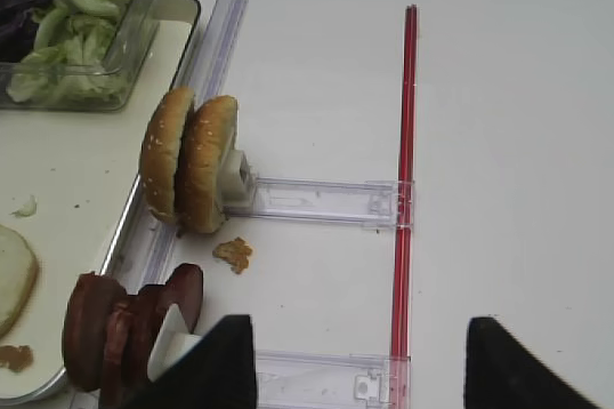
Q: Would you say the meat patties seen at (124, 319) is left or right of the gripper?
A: left
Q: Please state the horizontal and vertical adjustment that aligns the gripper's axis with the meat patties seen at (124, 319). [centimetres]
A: left: 12.1; down: 8.7
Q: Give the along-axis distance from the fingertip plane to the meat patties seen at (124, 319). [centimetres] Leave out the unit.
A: 15.0
